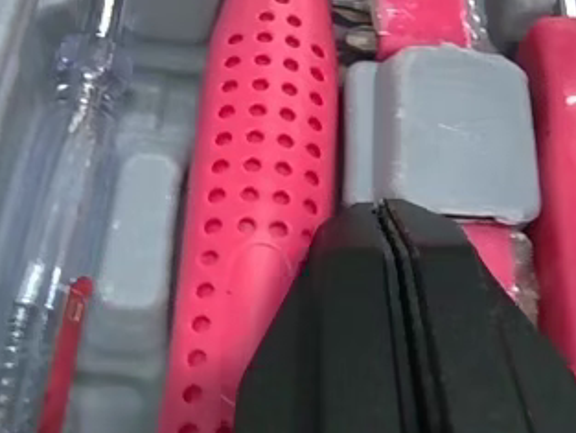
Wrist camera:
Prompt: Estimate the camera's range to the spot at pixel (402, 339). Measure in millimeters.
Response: I'd estimate 66mm.

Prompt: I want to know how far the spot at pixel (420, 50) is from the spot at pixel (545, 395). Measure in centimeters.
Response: I'd say 6.7cm.

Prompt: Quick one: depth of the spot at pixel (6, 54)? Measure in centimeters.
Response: About 11.0cm from the camera.

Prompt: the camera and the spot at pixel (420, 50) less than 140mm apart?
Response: Yes.

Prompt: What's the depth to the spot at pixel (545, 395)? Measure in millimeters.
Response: It's 63mm away.

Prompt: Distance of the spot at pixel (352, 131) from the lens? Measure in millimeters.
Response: It's 113mm away.

